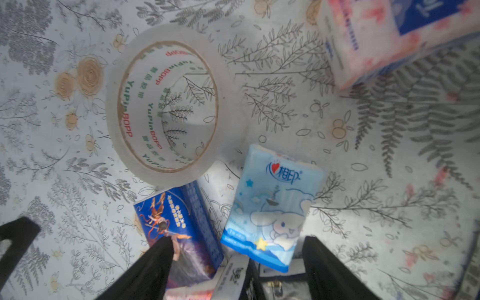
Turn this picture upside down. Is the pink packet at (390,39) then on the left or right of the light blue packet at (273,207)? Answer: left
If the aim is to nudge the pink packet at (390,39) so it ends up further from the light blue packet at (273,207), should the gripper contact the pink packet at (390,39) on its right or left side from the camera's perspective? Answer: left
